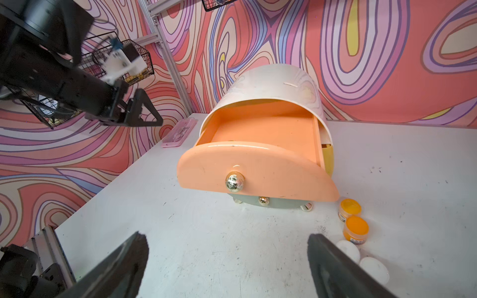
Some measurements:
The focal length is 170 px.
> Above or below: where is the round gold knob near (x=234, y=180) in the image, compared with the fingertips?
above
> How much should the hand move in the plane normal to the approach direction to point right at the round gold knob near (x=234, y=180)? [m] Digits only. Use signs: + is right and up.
[+0.003, -0.030]
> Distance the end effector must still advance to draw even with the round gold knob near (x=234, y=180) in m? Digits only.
0.096
